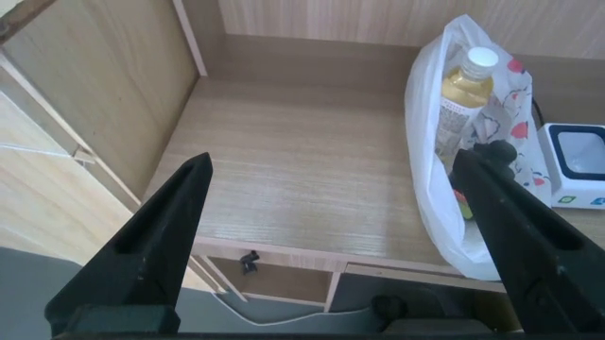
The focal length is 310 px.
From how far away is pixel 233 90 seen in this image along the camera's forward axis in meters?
0.57

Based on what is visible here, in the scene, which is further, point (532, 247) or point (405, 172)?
point (405, 172)

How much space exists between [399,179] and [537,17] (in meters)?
0.42

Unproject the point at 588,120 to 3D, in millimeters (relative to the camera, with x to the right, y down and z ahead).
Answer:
(498, -100, 536)

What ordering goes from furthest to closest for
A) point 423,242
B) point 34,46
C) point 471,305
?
point 471,305 > point 423,242 > point 34,46

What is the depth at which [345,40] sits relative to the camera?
64.0cm

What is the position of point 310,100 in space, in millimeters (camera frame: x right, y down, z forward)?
(19, -137, 558)

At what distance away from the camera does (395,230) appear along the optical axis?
1.397ft

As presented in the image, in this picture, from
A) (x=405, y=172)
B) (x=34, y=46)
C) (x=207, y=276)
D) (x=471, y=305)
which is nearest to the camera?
(x=34, y=46)

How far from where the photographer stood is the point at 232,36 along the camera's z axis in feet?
2.15

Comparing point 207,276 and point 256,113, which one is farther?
point 207,276

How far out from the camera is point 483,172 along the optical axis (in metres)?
0.11

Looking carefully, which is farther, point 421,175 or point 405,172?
point 405,172

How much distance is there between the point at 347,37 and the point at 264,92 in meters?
0.22

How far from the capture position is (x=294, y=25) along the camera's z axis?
2.051ft

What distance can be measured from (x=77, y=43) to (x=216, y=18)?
0.32 m

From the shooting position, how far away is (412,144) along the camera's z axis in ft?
1.37

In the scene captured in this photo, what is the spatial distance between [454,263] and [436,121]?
16.4 cm

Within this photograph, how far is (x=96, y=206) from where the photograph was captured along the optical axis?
0.49 m

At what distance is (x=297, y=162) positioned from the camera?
486 mm

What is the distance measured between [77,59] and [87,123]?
0.07m

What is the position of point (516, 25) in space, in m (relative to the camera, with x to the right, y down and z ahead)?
(0.404, -0.285, 0.578)

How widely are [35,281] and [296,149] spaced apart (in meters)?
1.13
